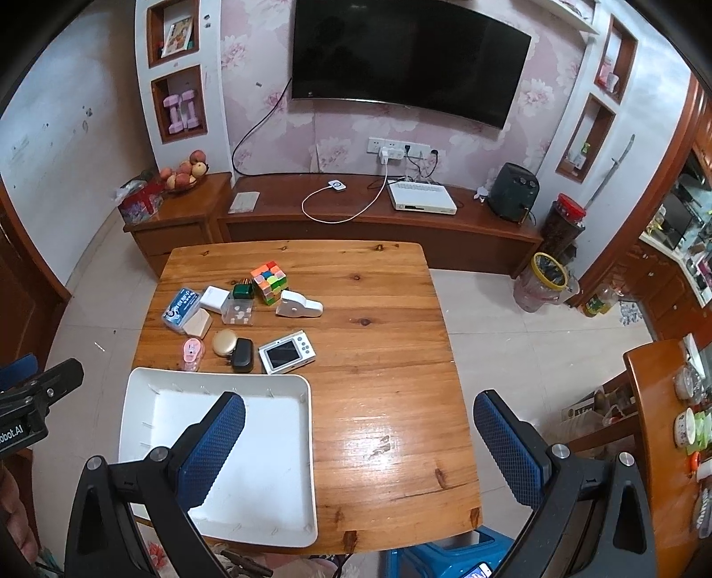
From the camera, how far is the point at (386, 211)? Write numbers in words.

forty-seven inches

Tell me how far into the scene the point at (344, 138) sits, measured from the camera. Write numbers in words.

forty-seven inches

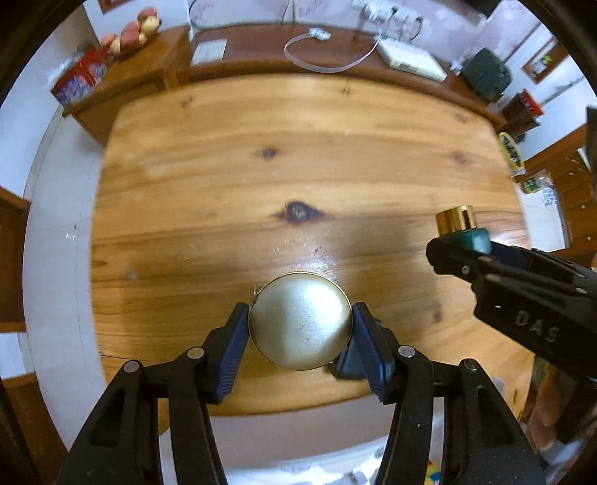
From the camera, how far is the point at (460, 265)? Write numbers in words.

four inches

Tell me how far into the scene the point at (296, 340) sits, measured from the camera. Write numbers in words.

four inches

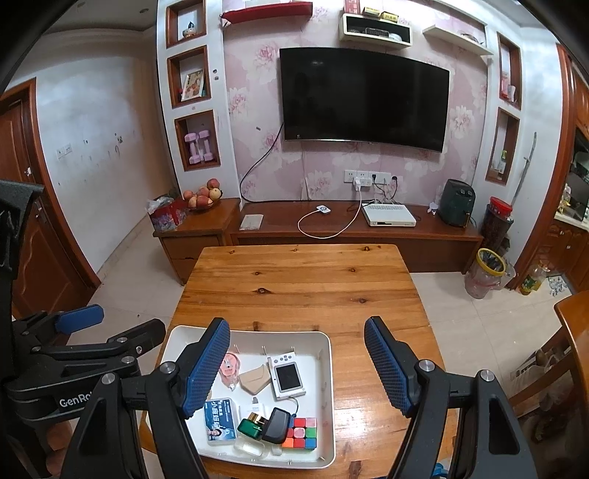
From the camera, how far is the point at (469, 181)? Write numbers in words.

fifty-three inches

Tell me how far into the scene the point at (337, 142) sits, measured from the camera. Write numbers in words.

fifty-one inches

